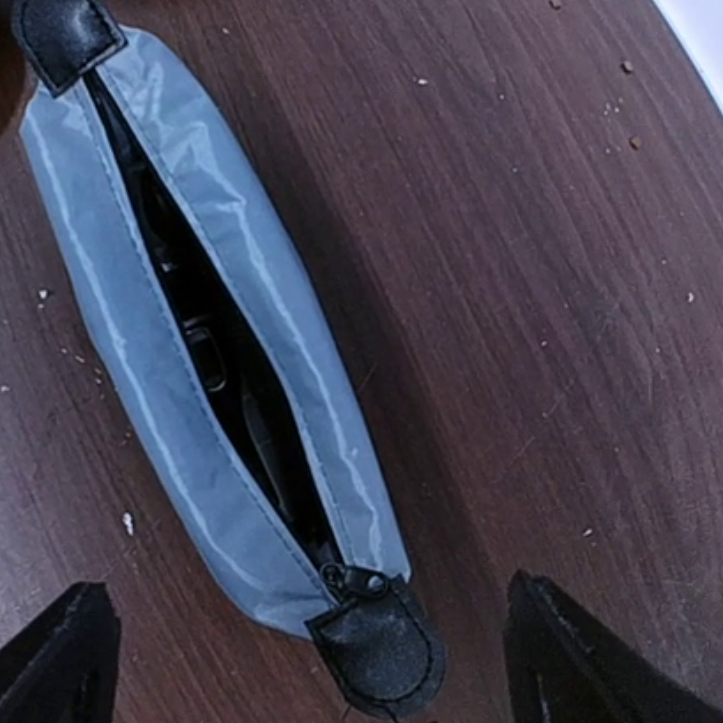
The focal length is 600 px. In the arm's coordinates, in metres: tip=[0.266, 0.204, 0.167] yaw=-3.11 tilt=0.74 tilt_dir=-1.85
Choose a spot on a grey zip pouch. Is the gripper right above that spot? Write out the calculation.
Grey zip pouch: pixel (126, 301)
Where the gripper would land: (244, 558)
Offset right in the image ~ -0.035 m
Offset up in the image ~ 0.073 m
Image right, in the arm's axes = (cos(yaw), sin(yaw)) = (cos(-3.11), sin(-3.11)) = (-1.000, -0.032)
Image up, in the arm's axes = (-sin(yaw), cos(yaw)) = (0.032, -1.000)
Move = offset right * image right + offset up * image up = -0.035 * (-1.000, -0.032) + 0.073 * (0.032, -1.000) = (0.037, -0.072) m
Goal = tip + move = (0.266, 0.204) + (0.037, -0.072) = (0.303, 0.132) m
Distance to move = sqrt(0.037**2 + (-0.072)**2) = 0.081 m
Lined up (within 0.02 m)? 0.081 >= 0.02, so no
